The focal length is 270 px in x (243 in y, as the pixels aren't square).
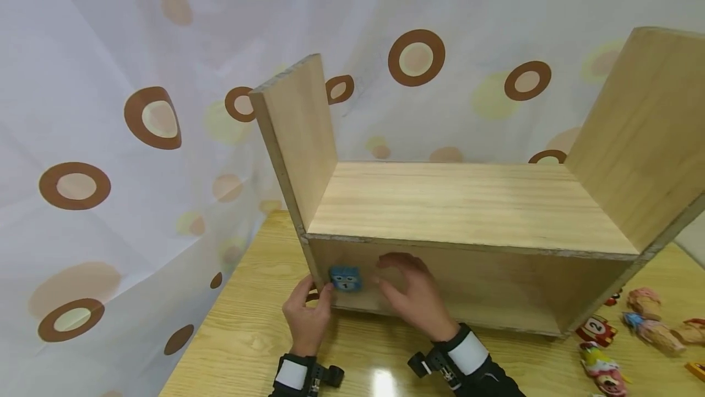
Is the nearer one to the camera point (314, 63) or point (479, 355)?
point (479, 355)

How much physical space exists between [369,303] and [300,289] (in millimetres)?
128

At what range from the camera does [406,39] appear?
0.48 m

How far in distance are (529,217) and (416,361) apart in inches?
10.32

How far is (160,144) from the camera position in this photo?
0.43m

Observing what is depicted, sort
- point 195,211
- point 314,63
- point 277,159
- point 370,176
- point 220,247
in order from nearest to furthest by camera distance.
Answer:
point 277,159, point 314,63, point 370,176, point 195,211, point 220,247

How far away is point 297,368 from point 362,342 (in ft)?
0.46

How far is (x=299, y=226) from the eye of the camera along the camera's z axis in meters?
0.36

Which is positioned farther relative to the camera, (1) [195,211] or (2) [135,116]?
(1) [195,211]

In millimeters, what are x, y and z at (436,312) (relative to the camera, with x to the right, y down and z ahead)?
(117, 161, 353)

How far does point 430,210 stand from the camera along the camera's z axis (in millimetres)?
369

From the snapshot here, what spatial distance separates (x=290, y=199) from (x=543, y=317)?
452 mm

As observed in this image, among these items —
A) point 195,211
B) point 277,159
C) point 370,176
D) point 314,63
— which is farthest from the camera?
point 195,211

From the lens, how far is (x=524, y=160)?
0.60 meters

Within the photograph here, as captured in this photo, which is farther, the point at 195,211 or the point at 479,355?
the point at 195,211

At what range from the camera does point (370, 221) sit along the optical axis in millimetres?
365

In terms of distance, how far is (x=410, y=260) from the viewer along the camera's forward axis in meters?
0.41

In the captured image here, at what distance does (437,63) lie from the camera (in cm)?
49.8

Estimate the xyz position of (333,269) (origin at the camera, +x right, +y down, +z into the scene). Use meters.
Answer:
(-0.021, 0.137, 0.483)

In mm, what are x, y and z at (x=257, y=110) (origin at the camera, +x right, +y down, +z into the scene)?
(-82, -92, 255)

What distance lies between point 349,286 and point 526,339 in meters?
0.31

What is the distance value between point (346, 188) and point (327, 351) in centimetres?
33.3

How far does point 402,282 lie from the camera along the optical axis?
1.260ft
